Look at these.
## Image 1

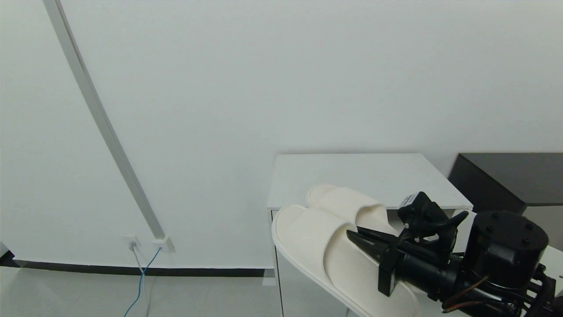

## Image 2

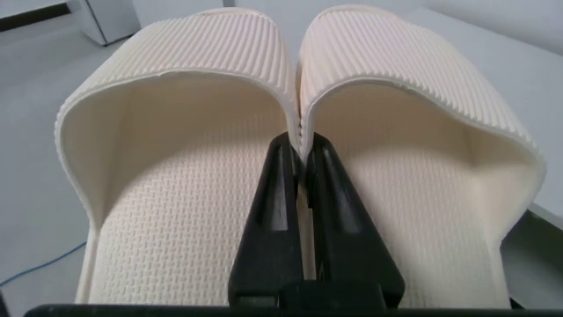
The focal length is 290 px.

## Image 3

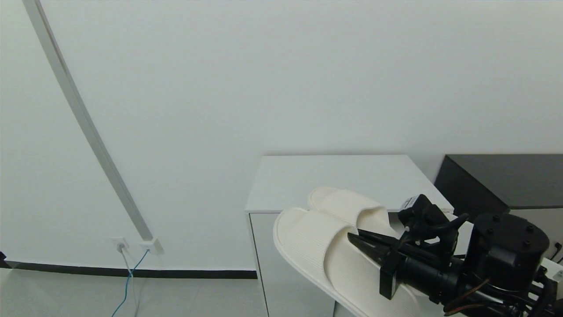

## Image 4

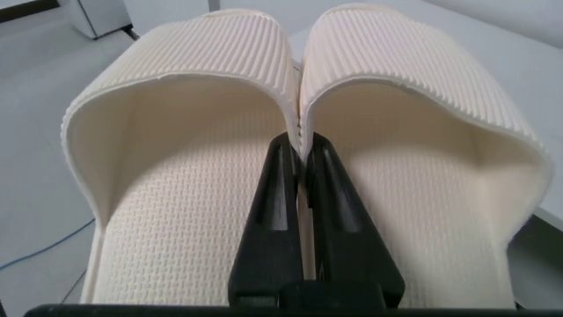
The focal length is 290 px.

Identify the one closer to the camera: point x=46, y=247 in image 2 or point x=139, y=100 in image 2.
point x=139, y=100 in image 2
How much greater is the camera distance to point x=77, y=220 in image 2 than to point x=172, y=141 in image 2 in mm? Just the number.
920
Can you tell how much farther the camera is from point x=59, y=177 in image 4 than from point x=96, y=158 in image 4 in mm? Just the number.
1068
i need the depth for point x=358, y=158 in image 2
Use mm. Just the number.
207
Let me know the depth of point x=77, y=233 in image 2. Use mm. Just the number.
1104
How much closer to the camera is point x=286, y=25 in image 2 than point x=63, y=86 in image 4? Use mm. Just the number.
870
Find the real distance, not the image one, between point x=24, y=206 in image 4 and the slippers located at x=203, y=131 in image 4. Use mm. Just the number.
1390
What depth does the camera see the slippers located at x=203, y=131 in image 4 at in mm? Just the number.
221
